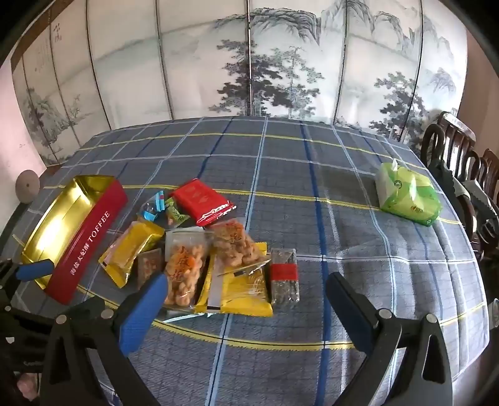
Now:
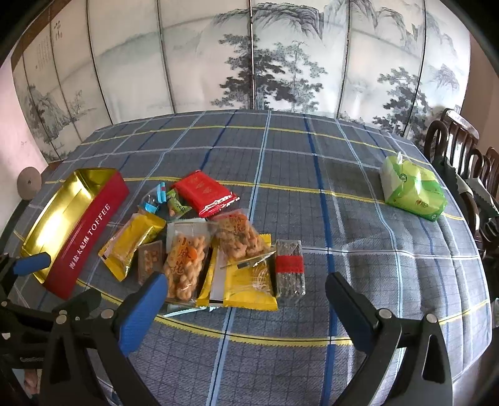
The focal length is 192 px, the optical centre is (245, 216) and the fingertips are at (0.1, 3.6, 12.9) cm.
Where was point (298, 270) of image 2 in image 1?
[292, 278]
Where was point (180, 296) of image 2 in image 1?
[179, 303]
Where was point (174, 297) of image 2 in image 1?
[173, 303]
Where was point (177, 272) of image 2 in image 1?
[176, 279]
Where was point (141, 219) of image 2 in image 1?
[140, 227]
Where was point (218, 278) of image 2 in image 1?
[215, 285]
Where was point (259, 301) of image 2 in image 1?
[255, 307]
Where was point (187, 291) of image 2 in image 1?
[185, 298]
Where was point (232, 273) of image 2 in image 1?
[229, 281]
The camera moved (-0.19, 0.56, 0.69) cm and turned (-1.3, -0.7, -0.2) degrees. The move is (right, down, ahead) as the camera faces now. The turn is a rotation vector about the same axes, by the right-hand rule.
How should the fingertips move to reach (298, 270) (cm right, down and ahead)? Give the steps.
Same point in image 1: (292, 278)
Lens distortion: small
With the camera's turn undone = (292, 278) rotated by (1.3, 0.7, 0.2) degrees = (294, 274)
Disparity in x = 294 - 298 = -4 px, too small to triangulate
Depth ≈ 17.1 cm
Right of the camera ≈ 4.9 cm
Down from the camera ≈ 5.1 cm
Offset = (right, down, depth) - fingertips = (4.9, 5.1, 17.1) - (0.1, 3.6, 12.9) = (4.8, 1.5, 4.2) cm
Between the fingers? no
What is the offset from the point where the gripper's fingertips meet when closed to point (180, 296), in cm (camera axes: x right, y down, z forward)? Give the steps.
Same point in image 1: (179, 303)
Lens distortion: too large to triangulate
Depth ≈ 16.0 cm
Right of the camera ≈ -6.1 cm
Down from the camera ≈ 7.4 cm
Offset = (right, down, depth) - fingertips = (-6.1, 7.4, 16.0) - (0.1, 3.6, 12.9) = (-6.2, 3.8, 3.1) cm
Between the fingers? no
